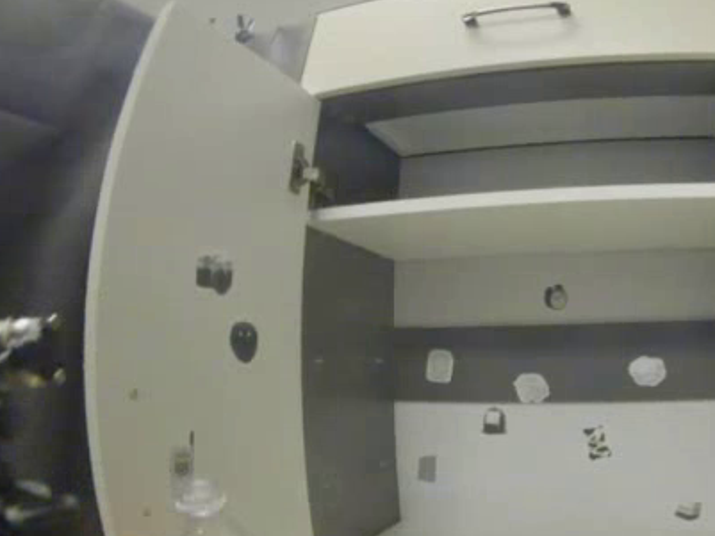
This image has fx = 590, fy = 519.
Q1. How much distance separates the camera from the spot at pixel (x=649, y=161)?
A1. about 71.1 cm

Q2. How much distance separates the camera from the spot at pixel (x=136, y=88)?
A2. about 37.7 cm

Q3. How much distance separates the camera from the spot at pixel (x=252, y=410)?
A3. about 49.0 cm

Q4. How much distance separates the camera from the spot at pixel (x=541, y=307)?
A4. about 74.3 cm

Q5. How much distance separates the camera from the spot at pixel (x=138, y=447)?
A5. about 36.2 cm

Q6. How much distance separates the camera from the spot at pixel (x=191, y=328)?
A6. about 43.3 cm

